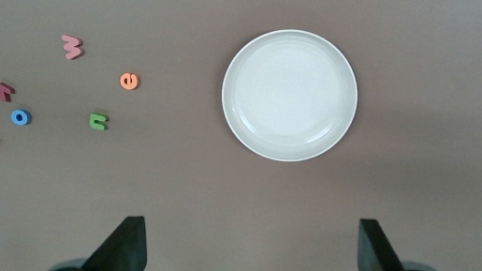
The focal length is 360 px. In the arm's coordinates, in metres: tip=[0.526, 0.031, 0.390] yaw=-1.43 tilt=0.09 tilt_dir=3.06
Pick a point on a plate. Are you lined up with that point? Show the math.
Plate: at (290, 91)
Where the gripper would land: (274, 81)
Gap right in the picture ≈ 0.023 m
Gap up in the picture ≈ -0.015 m
Picture right, in the arm's axes = (cos(yaw), sin(yaw)) = (cos(-1.43), sin(-1.43)) = (0.140, -0.990)
Picture up, in the arm's axes = (-sin(yaw), cos(yaw)) = (0.990, 0.140)
Move = gap right * picture right + gap up * picture up = 0.023 * (0.140, -0.990) + (-0.015) * (0.990, 0.140) = (-0.012, -0.025) m
Goal = tip + move = (0.526, 0.031) + (-0.012, -0.025) = (0.514, 0.006) m
Distance to move = sqrt((-0.012)^2 + (-0.025)^2) = 0.028 m
Lined up (within 0.02 m)? 0.028 >= 0.02, so no
